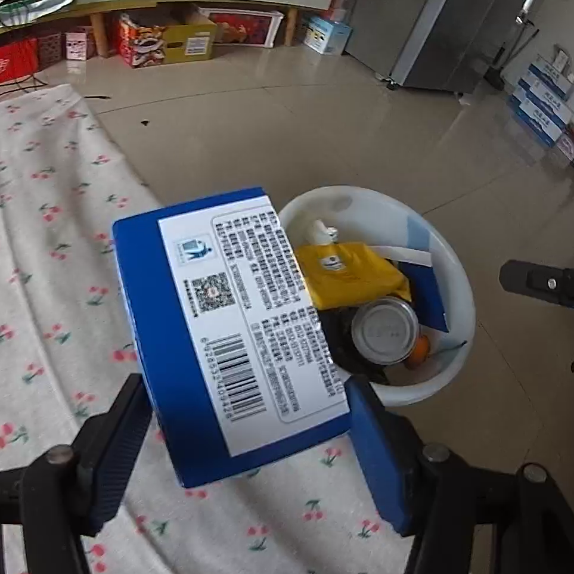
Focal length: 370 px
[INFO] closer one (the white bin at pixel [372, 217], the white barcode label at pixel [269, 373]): white barcode label
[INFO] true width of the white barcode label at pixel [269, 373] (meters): 0.039
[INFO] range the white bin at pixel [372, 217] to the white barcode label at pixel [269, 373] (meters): 0.265
